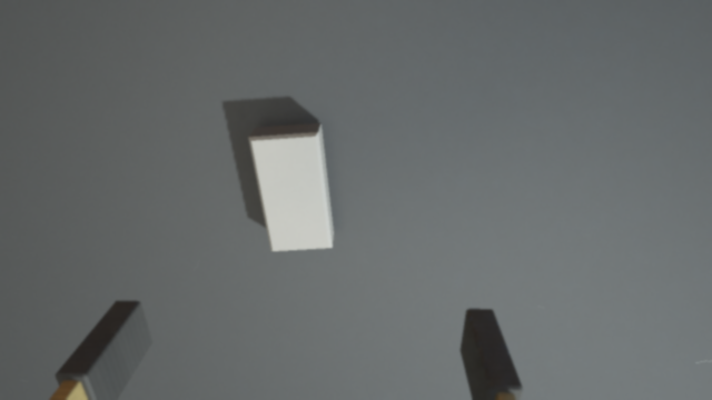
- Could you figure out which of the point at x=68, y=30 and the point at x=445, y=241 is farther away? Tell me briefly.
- the point at x=445, y=241
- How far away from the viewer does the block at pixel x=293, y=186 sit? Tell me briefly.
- Depth: 18.8 centimeters.
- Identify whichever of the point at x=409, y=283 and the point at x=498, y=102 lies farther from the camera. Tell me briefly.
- The farther one is the point at x=409, y=283.
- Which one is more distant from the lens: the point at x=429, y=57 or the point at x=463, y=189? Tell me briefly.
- The point at x=463, y=189, I'd say.
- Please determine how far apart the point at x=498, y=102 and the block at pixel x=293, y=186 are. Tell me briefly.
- That's roughly 9.9 centimeters.
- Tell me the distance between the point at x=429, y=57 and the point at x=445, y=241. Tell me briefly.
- Looks like 9.4 centimeters.
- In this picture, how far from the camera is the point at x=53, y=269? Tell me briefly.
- About 23.0 centimeters from the camera.
